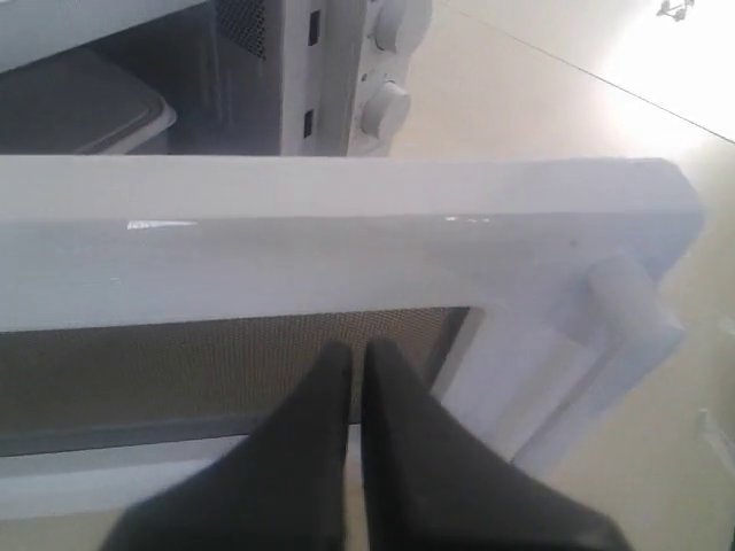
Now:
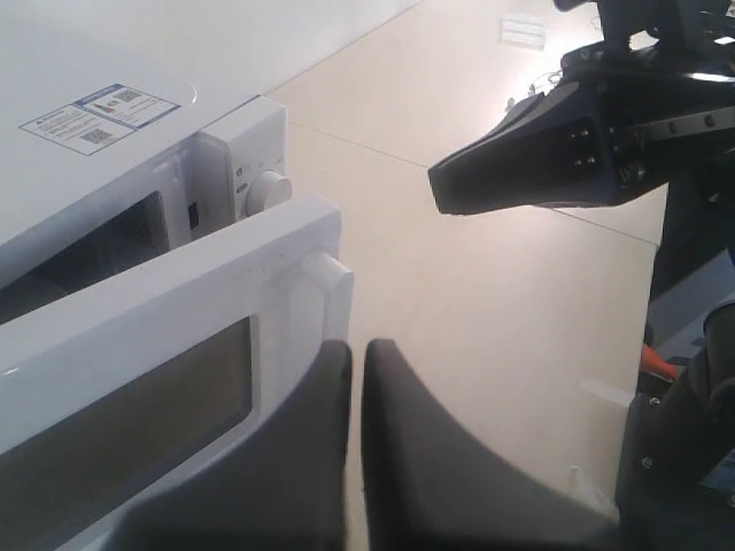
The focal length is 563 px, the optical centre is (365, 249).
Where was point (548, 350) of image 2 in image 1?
[684, 279]
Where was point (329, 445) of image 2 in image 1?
on the gripper
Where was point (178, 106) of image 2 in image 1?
out of view
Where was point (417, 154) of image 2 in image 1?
[553, 44]
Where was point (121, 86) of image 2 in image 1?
out of view
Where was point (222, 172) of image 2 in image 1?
out of view
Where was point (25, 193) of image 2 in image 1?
out of view
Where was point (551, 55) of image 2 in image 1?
out of view
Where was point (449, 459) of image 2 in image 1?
on the gripper
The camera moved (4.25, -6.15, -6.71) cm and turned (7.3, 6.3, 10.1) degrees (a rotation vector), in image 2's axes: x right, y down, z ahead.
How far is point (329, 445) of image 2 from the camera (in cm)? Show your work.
Same point in image 1: it moves with the camera, so can't triangulate
Depth by eye ≈ 7.4 cm
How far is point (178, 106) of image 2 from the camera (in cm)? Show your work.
Same point in image 1: out of view, so can't triangulate
Depth by eye ≈ 43.6 cm
